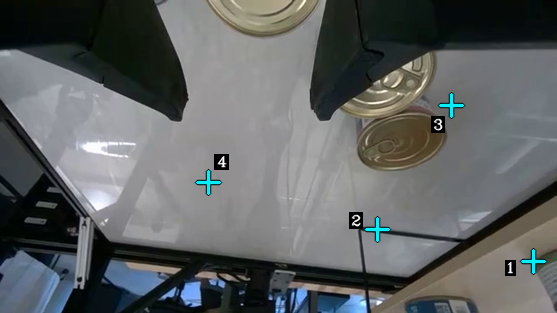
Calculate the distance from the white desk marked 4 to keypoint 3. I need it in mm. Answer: 339
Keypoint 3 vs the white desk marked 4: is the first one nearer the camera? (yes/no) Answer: Yes.
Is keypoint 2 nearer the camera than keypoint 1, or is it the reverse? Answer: keypoint 1
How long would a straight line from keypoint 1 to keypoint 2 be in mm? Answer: 284
